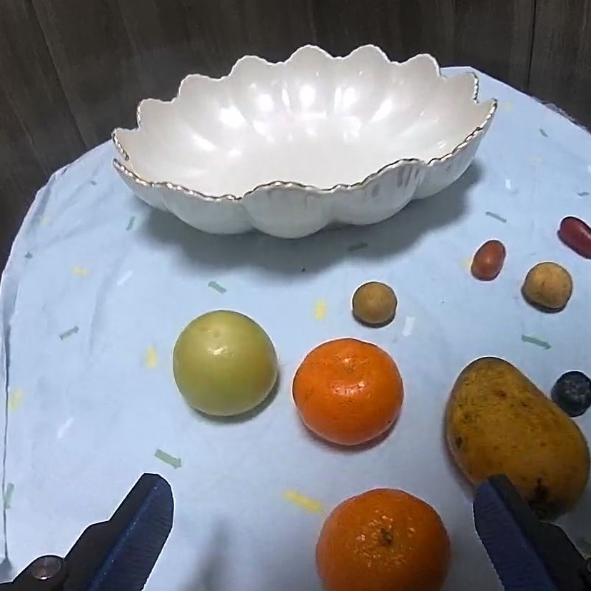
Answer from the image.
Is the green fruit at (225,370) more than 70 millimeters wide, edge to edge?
nope
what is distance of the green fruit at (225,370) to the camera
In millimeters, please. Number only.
179
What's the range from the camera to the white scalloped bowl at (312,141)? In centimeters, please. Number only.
35.2
